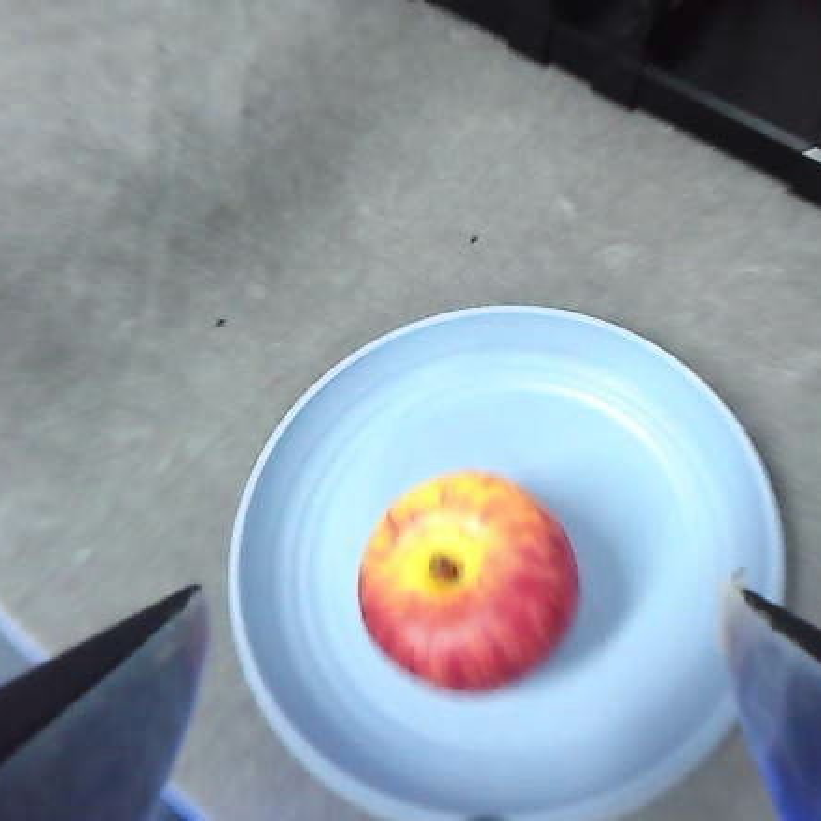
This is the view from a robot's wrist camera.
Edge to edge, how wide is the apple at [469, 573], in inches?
2.7 in

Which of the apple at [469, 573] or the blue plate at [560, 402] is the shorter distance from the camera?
The apple

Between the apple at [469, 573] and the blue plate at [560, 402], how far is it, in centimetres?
11.4 cm

